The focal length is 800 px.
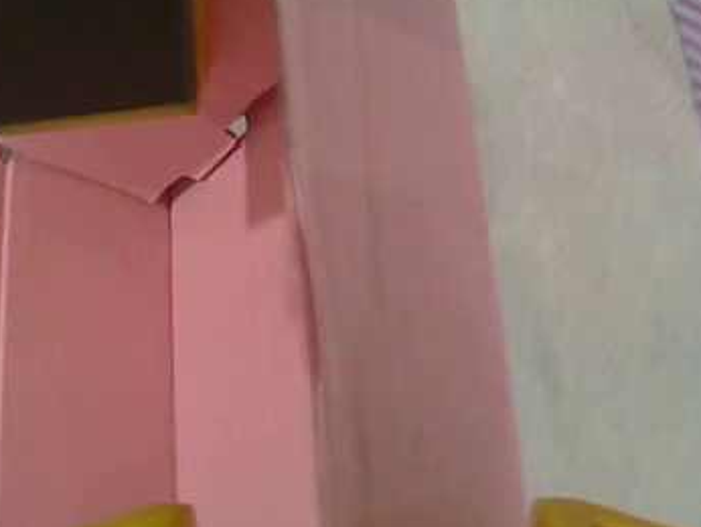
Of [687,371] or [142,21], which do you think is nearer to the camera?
[142,21]

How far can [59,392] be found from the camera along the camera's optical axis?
0.176 meters

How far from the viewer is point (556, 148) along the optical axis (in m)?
0.323

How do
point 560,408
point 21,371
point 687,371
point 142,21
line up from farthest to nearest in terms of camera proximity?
point 687,371, point 560,408, point 21,371, point 142,21

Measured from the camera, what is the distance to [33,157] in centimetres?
17.7

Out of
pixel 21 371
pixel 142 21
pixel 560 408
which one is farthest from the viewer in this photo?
pixel 560 408

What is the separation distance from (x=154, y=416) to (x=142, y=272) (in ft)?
0.113

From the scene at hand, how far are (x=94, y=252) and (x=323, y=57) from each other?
4.00 inches

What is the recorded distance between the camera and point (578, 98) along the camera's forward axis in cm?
33.9

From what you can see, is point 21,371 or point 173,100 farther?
point 21,371

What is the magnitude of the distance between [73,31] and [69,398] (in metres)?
0.109

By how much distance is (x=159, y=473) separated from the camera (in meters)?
0.189

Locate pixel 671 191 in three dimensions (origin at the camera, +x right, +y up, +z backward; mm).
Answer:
(155, 35, -384)

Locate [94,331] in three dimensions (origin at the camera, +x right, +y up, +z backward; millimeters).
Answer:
(-59, -16, -183)

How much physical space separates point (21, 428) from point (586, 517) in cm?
12.8

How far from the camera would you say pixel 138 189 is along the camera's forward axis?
0.190m

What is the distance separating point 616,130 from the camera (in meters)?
0.357

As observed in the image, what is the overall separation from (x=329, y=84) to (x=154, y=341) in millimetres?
108

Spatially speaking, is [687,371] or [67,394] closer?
[67,394]

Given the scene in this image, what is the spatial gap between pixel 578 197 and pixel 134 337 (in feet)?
0.679

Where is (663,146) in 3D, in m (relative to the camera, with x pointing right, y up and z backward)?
(0.152, 0.057, -0.385)

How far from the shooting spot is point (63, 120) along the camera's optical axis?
11.2 centimetres

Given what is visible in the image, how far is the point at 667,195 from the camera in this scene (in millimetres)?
381
